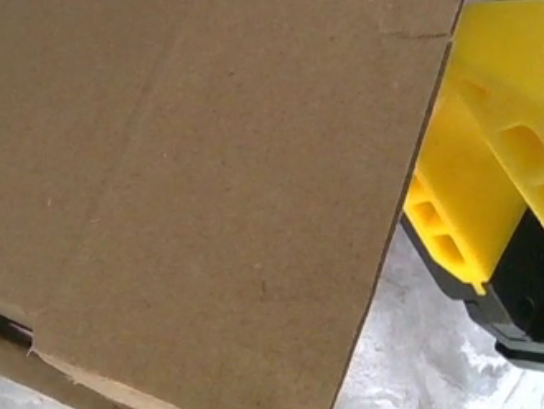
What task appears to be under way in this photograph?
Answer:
A gripper appears to be positioned close to a piece of cardboard, possibly to handle it.
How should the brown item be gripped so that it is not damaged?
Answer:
Gently, without crushing it.
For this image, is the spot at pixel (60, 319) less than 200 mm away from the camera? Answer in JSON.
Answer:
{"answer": true}
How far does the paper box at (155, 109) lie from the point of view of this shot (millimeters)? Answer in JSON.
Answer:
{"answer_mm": 114}
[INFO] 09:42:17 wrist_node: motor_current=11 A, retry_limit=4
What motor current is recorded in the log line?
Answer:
11 A
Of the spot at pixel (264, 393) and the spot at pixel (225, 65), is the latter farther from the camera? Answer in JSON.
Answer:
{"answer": true}
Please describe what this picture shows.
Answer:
The picture shows a large brown cardboard surface beside a yellow and black gripper part, above a grey, mottled surface.
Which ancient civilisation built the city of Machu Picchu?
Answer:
Machu Picchu was built by the Inca civilisation in the fifteenth century.
